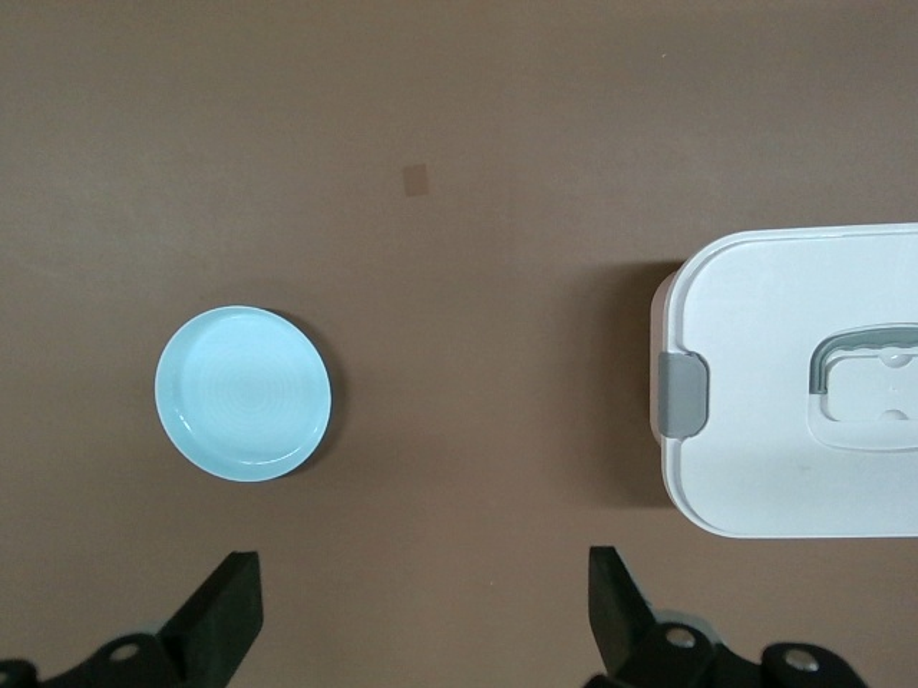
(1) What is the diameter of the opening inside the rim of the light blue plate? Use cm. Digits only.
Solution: 17.0
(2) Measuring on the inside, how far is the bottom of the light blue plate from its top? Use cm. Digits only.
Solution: 1.3
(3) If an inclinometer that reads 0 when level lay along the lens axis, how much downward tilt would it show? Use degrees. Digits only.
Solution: 82
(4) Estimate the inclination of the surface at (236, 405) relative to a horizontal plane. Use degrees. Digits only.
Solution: 2
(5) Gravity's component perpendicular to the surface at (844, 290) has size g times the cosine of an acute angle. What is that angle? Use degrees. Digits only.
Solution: 3
